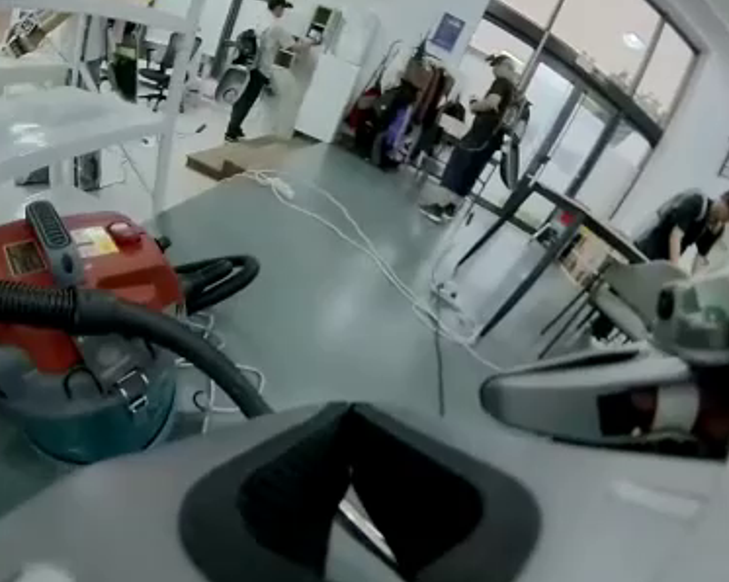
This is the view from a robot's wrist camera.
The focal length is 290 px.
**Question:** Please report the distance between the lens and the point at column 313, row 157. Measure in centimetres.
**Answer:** around 260.8cm

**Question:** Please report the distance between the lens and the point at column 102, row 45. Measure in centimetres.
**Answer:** around 75.0cm

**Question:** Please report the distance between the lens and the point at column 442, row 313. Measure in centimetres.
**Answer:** around 140.1cm

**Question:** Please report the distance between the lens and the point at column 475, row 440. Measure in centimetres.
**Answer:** around 7.4cm

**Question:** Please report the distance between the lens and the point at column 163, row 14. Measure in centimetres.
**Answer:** around 52.0cm

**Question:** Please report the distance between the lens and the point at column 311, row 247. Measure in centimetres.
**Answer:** around 135.1cm

